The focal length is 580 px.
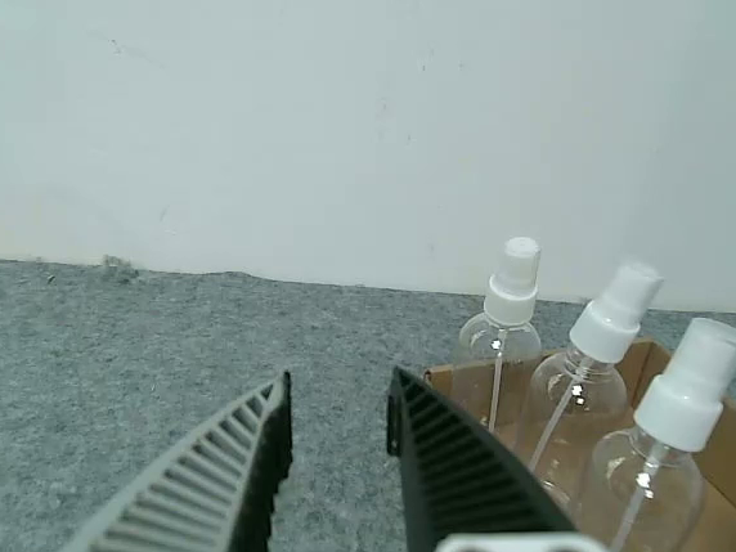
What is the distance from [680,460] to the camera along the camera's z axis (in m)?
0.230

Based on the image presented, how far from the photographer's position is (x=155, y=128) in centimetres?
56.8

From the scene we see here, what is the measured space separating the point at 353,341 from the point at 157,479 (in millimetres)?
439

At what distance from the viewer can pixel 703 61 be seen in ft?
1.680

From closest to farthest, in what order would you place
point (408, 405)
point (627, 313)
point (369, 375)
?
point (408, 405)
point (627, 313)
point (369, 375)

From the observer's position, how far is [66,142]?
0.577 m

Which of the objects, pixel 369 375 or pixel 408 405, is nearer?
pixel 408 405

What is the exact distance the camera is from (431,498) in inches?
3.52

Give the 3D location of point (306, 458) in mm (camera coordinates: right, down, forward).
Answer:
(-43, 129, 406)

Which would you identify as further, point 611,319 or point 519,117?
point 519,117

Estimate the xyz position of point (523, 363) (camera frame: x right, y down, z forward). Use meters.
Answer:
(0.089, 0.051, 0.336)

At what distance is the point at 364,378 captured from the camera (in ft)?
1.596

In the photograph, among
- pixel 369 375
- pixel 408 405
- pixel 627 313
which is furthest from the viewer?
pixel 369 375

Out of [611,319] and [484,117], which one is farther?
[484,117]

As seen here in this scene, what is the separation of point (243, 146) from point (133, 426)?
0.943 ft

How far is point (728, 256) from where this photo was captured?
0.605 m

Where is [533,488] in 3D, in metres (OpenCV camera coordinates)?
(0.025, 0.032, 0.088)

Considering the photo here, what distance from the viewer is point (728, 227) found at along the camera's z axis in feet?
1.930

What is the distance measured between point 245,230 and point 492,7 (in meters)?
0.320

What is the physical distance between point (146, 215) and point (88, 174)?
0.223ft

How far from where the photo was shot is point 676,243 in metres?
0.603

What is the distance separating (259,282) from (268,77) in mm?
203

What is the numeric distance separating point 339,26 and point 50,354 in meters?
0.374
